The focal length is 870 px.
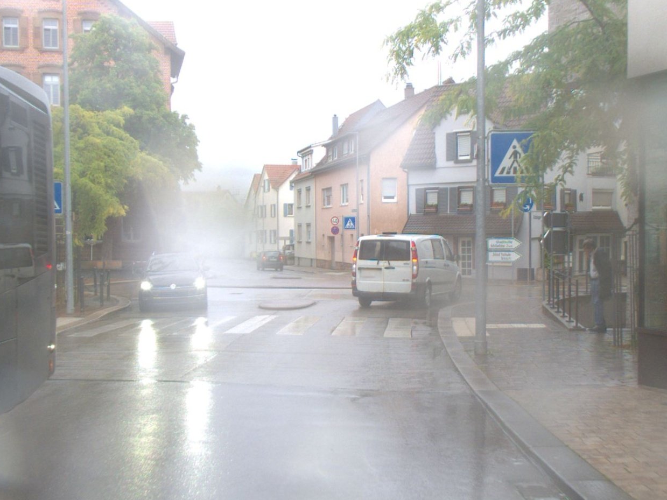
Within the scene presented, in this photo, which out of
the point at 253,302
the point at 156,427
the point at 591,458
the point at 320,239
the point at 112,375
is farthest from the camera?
the point at 320,239

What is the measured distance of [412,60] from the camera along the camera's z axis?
14.8 meters

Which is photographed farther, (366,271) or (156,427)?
(366,271)

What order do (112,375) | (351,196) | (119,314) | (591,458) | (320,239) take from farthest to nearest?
(320,239)
(351,196)
(119,314)
(112,375)
(591,458)

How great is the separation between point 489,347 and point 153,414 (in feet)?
20.9

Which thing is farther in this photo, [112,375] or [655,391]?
[112,375]

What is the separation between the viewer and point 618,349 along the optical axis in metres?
12.8

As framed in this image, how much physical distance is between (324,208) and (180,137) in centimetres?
2187

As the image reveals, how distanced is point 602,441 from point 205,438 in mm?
3212

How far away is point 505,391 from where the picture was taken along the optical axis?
9459 millimetres

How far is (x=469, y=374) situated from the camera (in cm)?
1101

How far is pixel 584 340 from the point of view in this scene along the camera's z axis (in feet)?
45.3

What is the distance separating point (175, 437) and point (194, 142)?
127ft

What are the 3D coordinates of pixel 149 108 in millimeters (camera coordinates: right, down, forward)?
(-9040, -6617, 42559)

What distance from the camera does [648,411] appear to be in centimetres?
812

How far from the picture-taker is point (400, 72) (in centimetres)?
1497

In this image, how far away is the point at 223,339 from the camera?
1498 centimetres

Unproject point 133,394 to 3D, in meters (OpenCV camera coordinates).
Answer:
(-2.18, 1.50, 9.41)

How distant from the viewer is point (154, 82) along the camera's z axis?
44.3 metres

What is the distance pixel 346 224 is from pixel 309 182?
16.8 meters

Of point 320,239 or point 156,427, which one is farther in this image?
point 320,239

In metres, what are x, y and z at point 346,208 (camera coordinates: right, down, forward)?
(0.88, -2.66, 58.74)

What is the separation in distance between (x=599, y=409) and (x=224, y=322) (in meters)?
11.1
